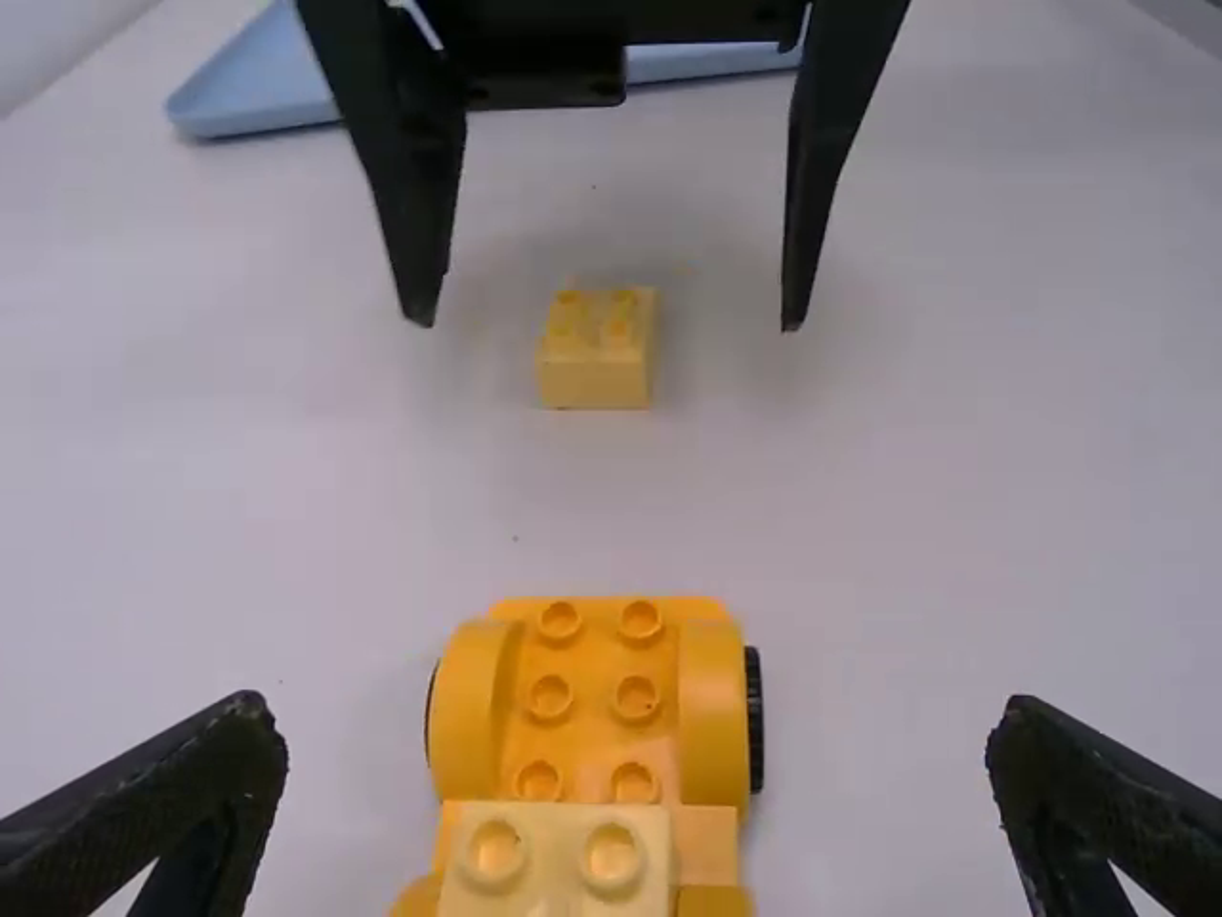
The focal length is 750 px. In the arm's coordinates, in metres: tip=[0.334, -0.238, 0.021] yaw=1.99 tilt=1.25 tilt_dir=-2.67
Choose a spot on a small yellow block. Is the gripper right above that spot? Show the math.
Small yellow block: pixel (596, 344)
Going straight down, the gripper lands at: (653, 795)
Error right in the image ≈ -0.014 m
Error up in the image ≈ 0.131 m
Image right, in the arm's axes = (cos(yaw), sin(yaw)) = (cos(1.99), sin(1.99)) = (-0.407, 0.913)
Image up, in the arm's axes = (-sin(yaw), cos(yaw)) = (-0.913, -0.407)
Move = error right · image right + error up · image up = -0.014 · (-0.407, 0.913) + 0.131 · (-0.913, -0.407) = (-0.114, -0.066) m
Goal = tip + move = (0.334, -0.238) + (-0.114, -0.066) = (0.220, -0.304) m
Distance to move = √((-0.114)² + (-0.066)²) = 0.132 m
Lined up (within 0.02 m)? 0.132 ≥ 0.02, so no
